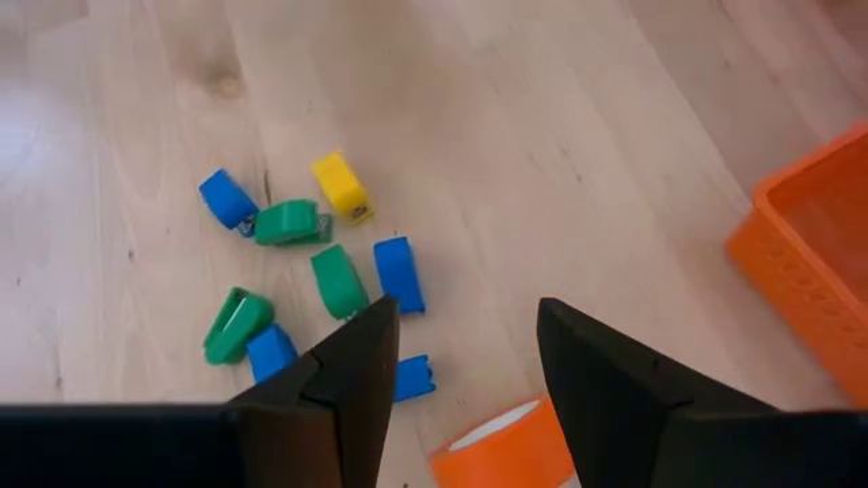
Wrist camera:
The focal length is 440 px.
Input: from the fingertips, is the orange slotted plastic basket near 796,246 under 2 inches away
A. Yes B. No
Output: B
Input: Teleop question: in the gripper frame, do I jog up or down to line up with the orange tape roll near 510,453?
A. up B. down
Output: B
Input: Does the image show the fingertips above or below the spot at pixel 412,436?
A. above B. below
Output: A
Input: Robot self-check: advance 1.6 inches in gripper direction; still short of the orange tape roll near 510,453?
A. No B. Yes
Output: A
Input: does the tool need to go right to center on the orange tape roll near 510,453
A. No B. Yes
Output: B
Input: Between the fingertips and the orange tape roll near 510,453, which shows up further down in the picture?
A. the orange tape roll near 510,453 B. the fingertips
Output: A
